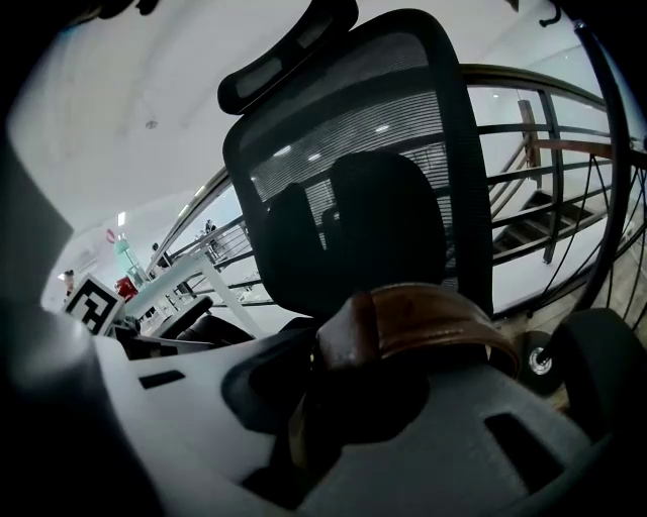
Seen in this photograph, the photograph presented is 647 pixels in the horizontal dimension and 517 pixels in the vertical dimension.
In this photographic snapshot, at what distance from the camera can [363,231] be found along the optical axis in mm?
209

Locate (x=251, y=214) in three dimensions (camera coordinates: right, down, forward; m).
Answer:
(-0.167, -0.092, 0.318)

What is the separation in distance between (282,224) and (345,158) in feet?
0.53

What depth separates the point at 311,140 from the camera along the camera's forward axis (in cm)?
20.9

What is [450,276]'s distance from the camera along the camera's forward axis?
0.17m

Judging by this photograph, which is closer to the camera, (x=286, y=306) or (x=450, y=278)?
(x=450, y=278)

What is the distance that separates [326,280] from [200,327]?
8.24 inches

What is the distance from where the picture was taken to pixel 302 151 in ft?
0.73

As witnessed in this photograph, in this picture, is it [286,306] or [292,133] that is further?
[286,306]

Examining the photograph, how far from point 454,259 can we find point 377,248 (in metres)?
0.10

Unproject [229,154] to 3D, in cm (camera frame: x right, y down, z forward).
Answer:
(-24.5, -25.8, 31.2)

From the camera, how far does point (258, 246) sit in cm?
32.9

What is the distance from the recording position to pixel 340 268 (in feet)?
0.81

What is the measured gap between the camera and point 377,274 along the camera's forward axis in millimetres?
217

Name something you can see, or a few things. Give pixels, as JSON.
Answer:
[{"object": "black mesh office chair", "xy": [353, 151]}]

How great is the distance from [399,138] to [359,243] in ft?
0.49

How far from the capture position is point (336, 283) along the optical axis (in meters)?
0.26

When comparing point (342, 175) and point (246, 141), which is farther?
point (246, 141)
